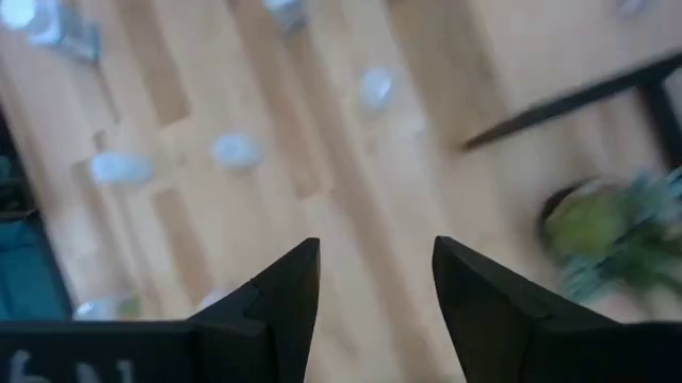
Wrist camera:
Depth to pixel [69, 297], please.
Answer:
442 millimetres.
Let me know the depth of pixel [546, 195].
Answer:
393 millimetres.
Say the depth of pixel [411, 49].
Answer:
407 millimetres.
How far does the camera sit from pixel [435, 199]?
Answer:
404 millimetres.
